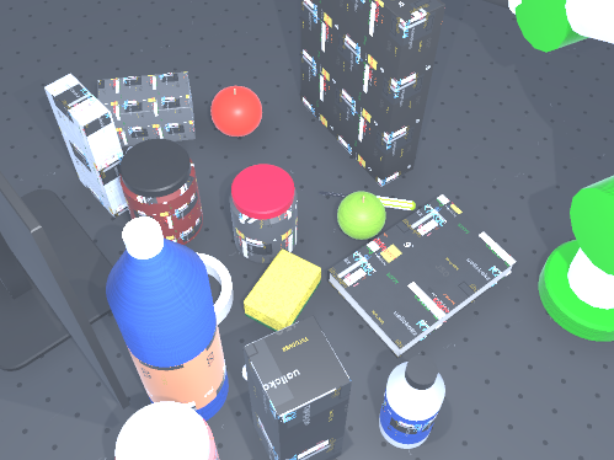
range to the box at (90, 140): 33.2 inches
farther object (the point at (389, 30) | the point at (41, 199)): the point at (41, 199)
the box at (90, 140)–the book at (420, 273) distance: 16.5 inches
